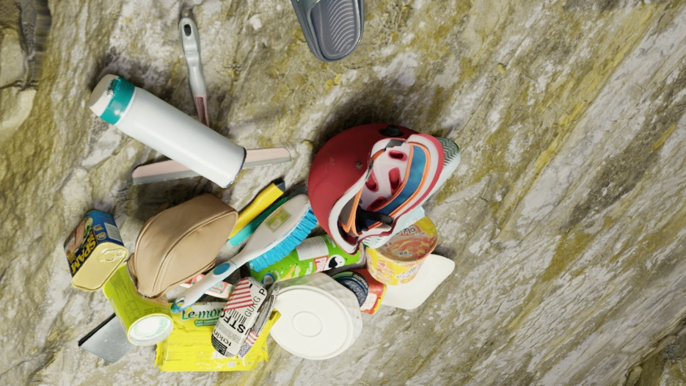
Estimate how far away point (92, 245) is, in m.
1.032
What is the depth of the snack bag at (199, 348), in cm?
132.4
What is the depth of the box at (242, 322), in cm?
123.7
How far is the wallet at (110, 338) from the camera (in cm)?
128.1
